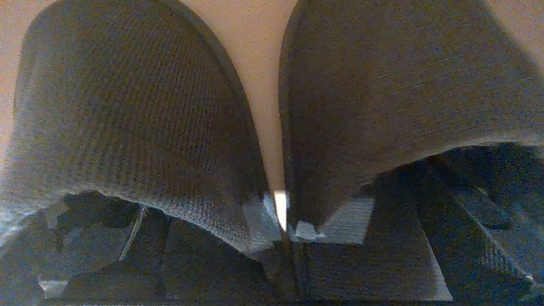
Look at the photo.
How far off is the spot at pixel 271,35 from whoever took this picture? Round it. 0.14 m.
